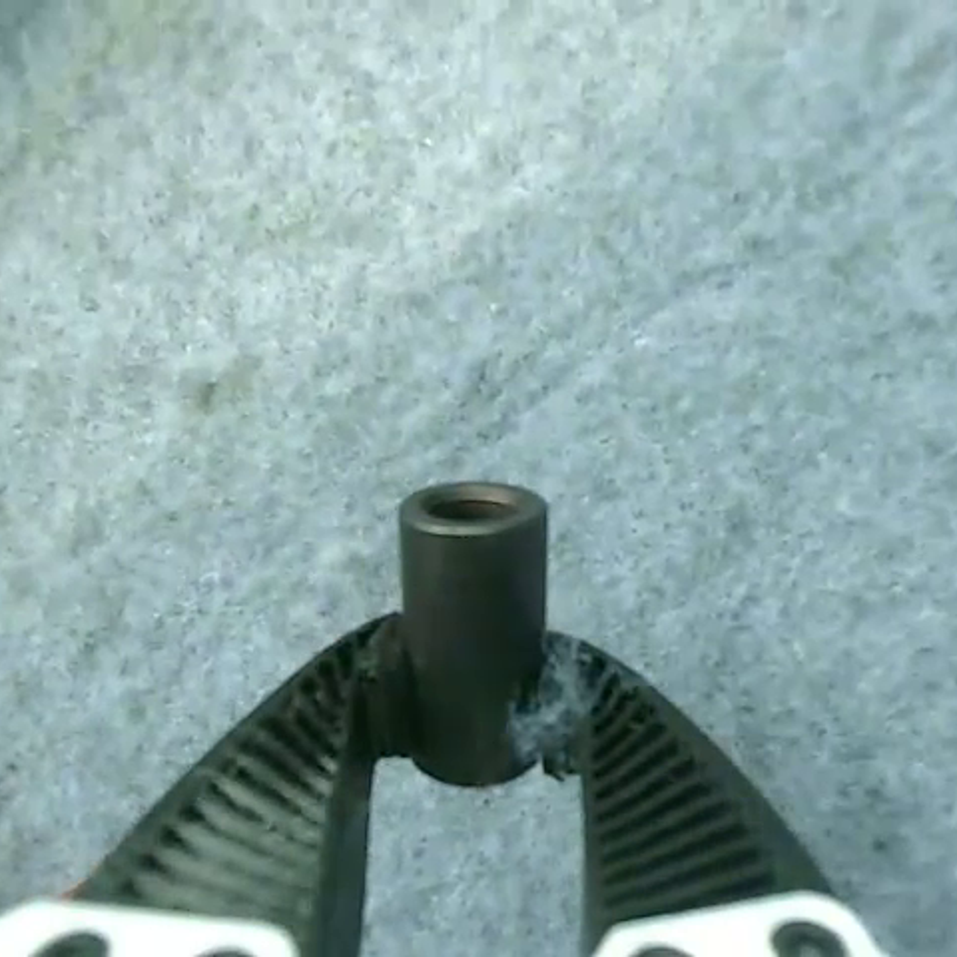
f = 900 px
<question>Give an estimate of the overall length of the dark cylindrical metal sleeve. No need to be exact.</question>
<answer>I'd say 4 cm.</answer>
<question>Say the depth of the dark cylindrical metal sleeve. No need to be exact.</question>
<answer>Somewhere near 10 cm.</answer>
